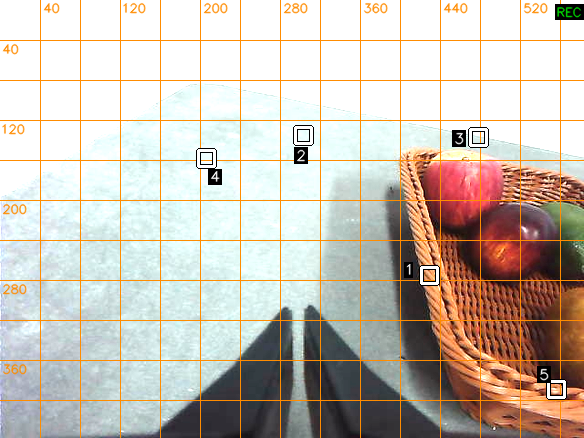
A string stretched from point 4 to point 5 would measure 39.0cm.
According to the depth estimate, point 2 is 58.6cm from the camera.
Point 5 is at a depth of 19.1cm.
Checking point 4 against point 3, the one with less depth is point 4.
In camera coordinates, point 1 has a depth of 25.4cm.
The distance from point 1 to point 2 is 37.3cm.
